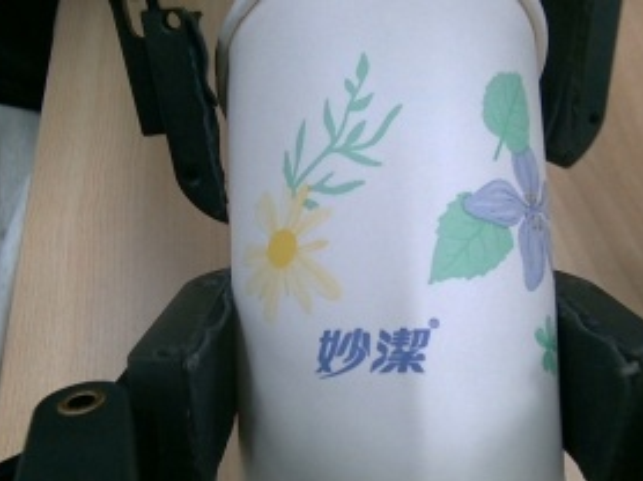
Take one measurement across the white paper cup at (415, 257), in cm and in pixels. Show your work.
Physical span ≈ 5.1 cm
Opposite edges: (231, 265), (550, 252)
Apparent span = sqrt((550 - 231)^2 + (265 - 252)^2) = 319 px
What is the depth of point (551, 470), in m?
0.07
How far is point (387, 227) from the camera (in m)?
0.07
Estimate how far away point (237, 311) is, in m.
0.08
